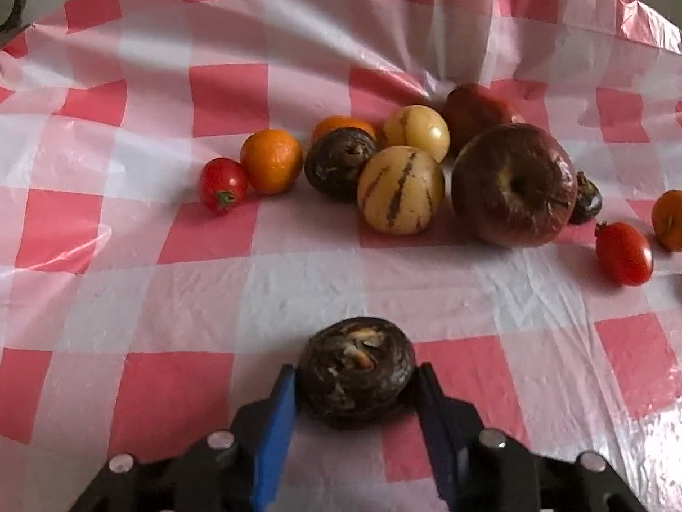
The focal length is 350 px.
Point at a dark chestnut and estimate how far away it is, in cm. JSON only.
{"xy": [358, 372], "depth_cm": 10.8}
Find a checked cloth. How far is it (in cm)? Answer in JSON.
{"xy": [77, 312], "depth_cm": 14.7}
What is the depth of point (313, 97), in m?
0.213
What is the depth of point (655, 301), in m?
0.154
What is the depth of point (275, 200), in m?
0.201
